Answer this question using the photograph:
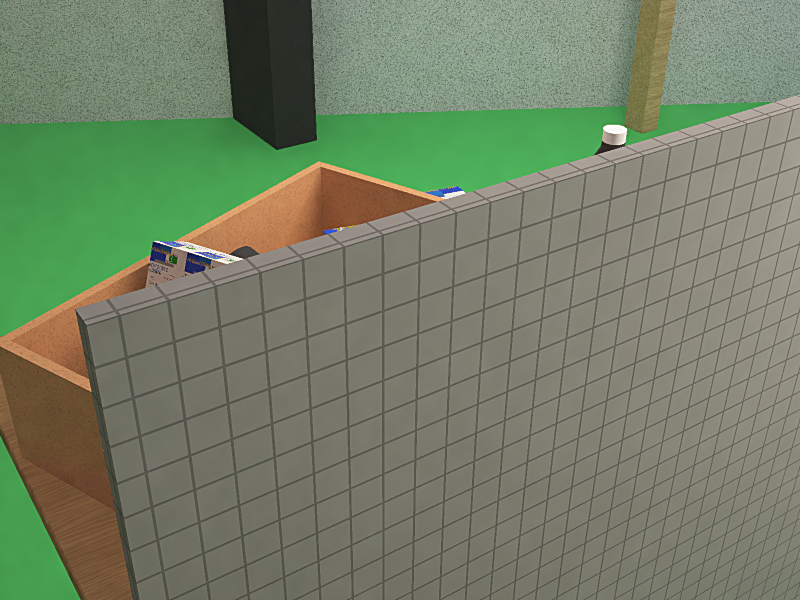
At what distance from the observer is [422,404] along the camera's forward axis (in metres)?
0.74

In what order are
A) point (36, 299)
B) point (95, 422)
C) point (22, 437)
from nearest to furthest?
point (95, 422)
point (22, 437)
point (36, 299)

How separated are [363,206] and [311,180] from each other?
0.293 feet

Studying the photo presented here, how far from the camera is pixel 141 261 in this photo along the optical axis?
4.159ft

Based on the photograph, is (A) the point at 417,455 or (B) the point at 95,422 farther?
(B) the point at 95,422

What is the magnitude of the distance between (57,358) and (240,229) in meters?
0.33

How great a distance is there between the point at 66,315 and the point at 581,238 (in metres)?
0.68

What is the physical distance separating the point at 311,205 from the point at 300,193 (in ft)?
0.13

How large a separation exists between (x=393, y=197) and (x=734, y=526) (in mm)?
656

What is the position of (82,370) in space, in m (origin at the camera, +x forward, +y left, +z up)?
(1.223, 0.394, -0.087)

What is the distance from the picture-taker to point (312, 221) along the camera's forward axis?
154.6 cm

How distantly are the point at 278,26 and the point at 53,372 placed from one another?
3179mm

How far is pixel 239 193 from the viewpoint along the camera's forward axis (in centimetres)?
391.4

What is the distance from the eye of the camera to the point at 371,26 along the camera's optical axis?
14.530 feet

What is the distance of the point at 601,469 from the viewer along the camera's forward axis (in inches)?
36.57

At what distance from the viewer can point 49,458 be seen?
3.806 feet

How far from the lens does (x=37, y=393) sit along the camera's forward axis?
110.4 cm

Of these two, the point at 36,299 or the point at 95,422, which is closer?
the point at 95,422

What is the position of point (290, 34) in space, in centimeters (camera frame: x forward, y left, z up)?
(405.6, 45.0, 109.1)

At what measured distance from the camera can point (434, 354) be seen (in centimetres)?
72.4

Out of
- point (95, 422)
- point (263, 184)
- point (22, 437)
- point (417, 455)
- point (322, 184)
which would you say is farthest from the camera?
point (263, 184)

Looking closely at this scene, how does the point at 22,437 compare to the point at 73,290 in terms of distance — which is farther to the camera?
the point at 73,290

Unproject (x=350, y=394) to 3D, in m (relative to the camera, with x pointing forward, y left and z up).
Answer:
(0.694, 0.035, -0.066)
